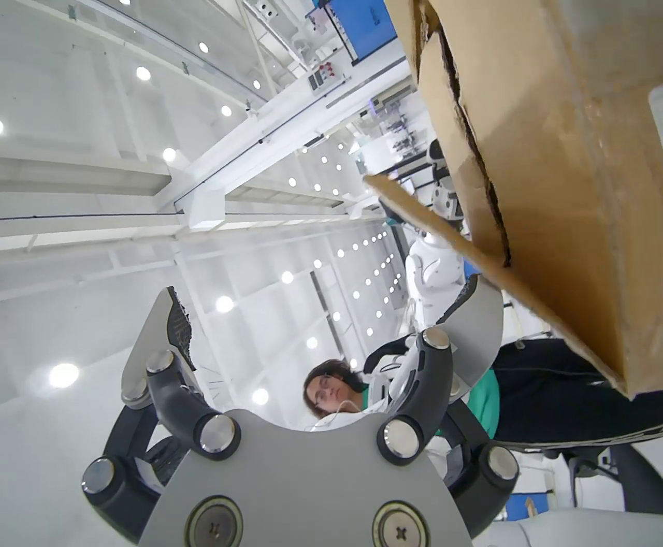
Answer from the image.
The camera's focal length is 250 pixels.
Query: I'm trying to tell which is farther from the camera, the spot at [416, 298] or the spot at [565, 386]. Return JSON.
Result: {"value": "spot at [565, 386]"}
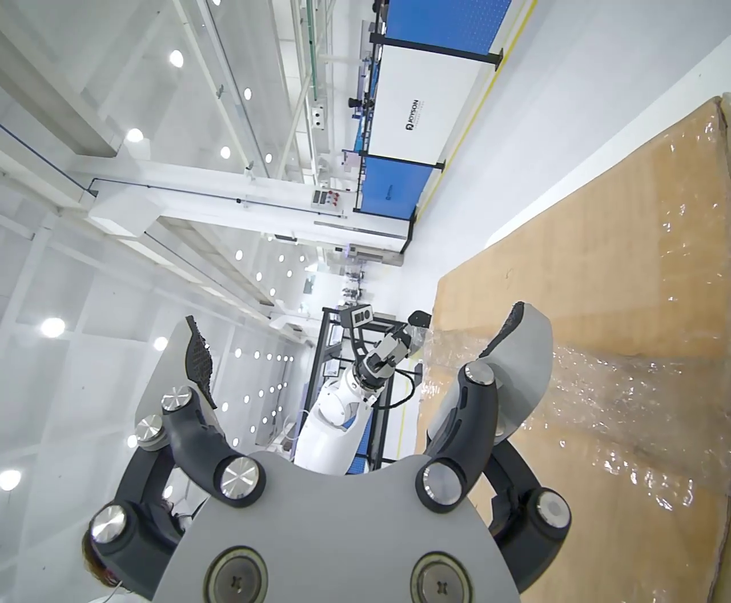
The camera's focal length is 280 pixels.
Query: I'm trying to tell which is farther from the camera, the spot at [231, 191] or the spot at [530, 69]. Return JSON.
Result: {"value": "spot at [231, 191]"}
